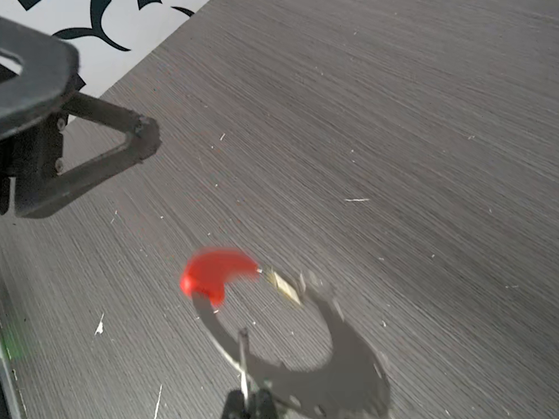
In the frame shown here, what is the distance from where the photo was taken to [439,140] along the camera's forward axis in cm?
39.3

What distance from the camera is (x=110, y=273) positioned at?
0.415 meters

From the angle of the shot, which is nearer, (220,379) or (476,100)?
(220,379)

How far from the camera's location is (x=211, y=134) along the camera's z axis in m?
0.476

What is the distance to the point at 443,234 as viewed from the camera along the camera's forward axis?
1.144 ft

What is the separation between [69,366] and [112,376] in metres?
0.056

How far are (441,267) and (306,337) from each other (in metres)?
0.128

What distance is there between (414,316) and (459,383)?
0.052 meters

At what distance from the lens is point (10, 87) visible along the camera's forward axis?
10.1cm

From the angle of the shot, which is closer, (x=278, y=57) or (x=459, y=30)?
(x=459, y=30)

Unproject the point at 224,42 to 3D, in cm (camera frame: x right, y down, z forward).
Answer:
(-8.6, -23.7, 55.8)

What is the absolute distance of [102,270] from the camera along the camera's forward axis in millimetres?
420

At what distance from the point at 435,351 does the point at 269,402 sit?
0.852 ft

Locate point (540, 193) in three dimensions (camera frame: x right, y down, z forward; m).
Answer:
(0.222, -0.013, 0.345)

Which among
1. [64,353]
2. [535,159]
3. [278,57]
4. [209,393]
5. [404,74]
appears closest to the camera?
[209,393]

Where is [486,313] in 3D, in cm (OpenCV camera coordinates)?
(15.9, 7.5, 31.3)

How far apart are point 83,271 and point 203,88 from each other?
275mm

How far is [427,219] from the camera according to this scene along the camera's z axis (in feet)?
1.174

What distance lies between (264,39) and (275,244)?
30.6 cm

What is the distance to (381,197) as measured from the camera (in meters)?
0.379

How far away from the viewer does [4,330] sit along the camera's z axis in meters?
0.415

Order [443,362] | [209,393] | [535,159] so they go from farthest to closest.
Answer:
[535,159] → [209,393] → [443,362]

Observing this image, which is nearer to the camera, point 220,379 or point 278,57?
point 220,379
